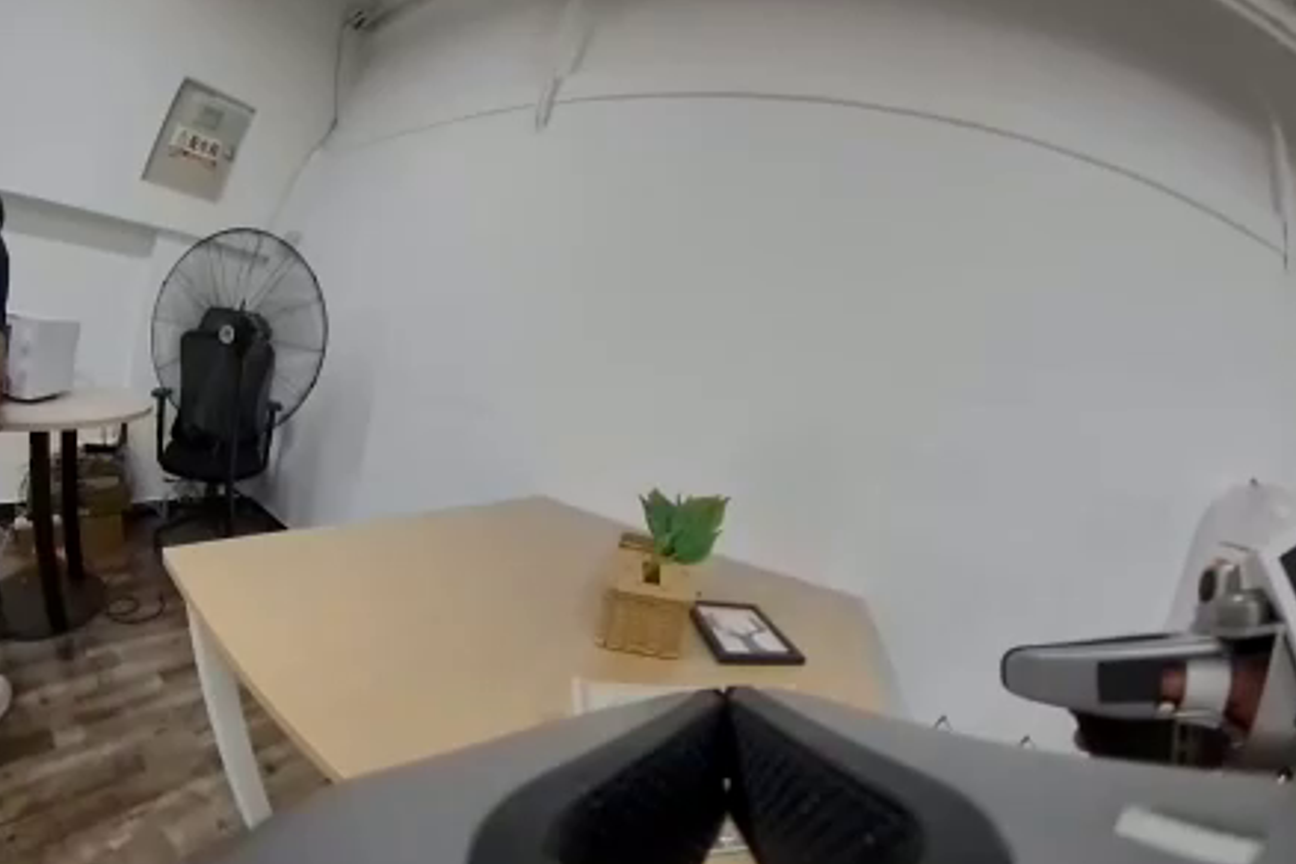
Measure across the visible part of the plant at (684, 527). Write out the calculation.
Real size ≈ 13.0 cm
Endpoints: (647, 524), (720, 531)
Size in pixels = √((720 - 647)² + (531 - 524)²) = 73 px
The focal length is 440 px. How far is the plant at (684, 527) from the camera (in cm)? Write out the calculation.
Distance = focal length × real size / size in pixels = 440 × 13.0 / 73 = 78.4 cm
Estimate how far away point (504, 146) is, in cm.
136.9
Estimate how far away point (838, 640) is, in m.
0.82
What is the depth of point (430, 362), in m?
1.47
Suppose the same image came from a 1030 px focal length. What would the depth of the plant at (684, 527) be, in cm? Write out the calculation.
Distance = focal length × real size / size in pixels = 1030 × 13.0 / 73 = 183.4 cm
